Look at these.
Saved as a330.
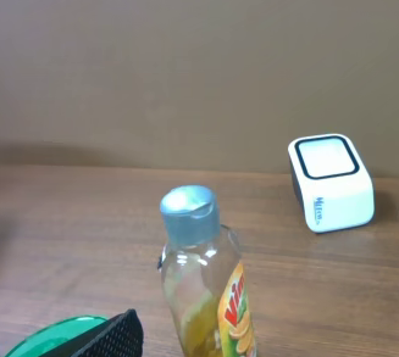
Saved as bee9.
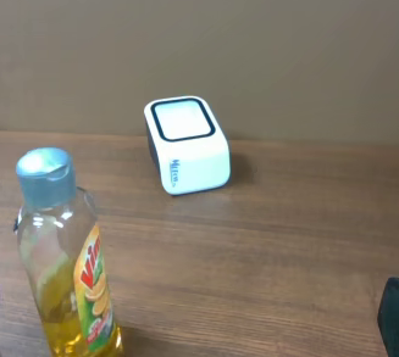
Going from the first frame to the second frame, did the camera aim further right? yes
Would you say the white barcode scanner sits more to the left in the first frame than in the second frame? no
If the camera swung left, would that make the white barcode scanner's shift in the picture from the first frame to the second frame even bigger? no
